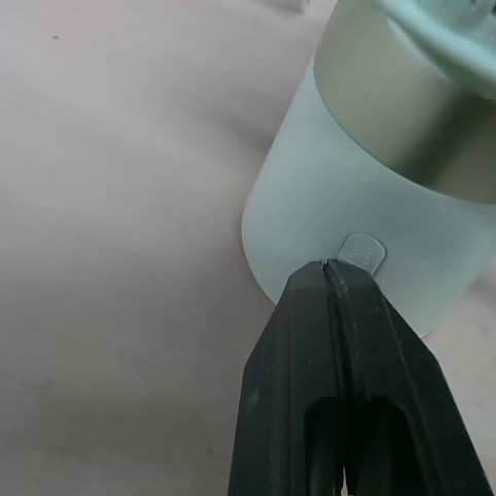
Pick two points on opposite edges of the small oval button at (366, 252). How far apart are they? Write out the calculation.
Actual size ≈ 1.1 cm
Edge pixels: (343, 242), (383, 260)
Size in the image = √((383 − 343)² + (260 − 242)²) = 44 px
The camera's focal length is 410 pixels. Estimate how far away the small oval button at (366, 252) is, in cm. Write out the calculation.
Depth = focal length × actual size ÷ size in the image = 410 × 1.1 ÷ 44 = 10.3 cm
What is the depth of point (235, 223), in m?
0.146
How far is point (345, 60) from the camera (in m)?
0.086
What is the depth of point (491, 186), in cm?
8.7
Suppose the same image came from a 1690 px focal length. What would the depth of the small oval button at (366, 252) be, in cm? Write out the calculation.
Depth = focal length × actual size ÷ size in the image = 1690 × 1.1 ÷ 44 = 42.3 cm
